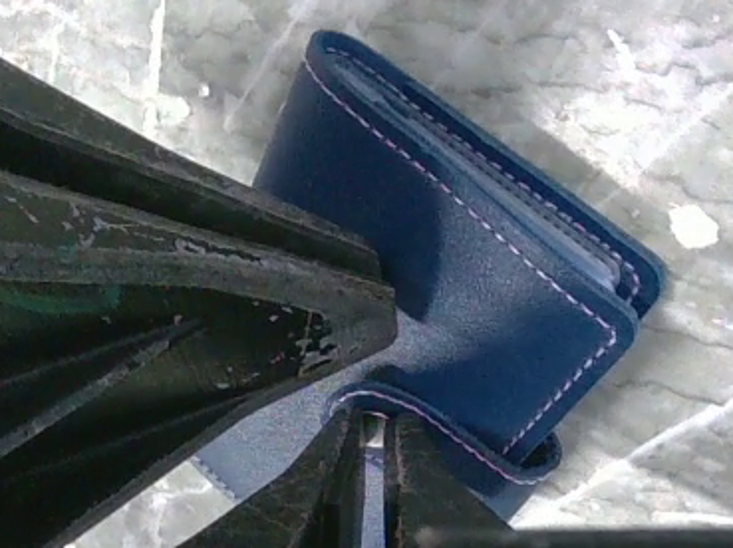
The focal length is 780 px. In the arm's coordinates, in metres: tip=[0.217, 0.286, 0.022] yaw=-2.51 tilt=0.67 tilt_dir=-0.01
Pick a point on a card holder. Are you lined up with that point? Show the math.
Card holder: pixel (523, 292)
Where the gripper would land if it went straight down: (444, 369)
Offset right in the picture ≈ 0.022 m
Offset up in the picture ≈ 0.030 m
Picture right, in the arm's axes = (cos(yaw), sin(yaw)) = (cos(-2.51), sin(-2.51)) = (-0.807, -0.590)
Picture up, in the arm's axes = (-sin(yaw), cos(yaw)) = (0.590, -0.807)
Move = offset right × picture right + offset up × picture up = 0.022 × (-0.807, -0.590) + 0.030 × (0.590, -0.807) = (0.000, -0.037) m
New position = tip + move = (0.217, 0.286) + (0.000, -0.037) = (0.217, 0.249) m
Length of the move = √(0.000² + (-0.037)²) = 0.037 m
Lined up (within 0.02 m)? 0.037 ≥ 0.02, so no
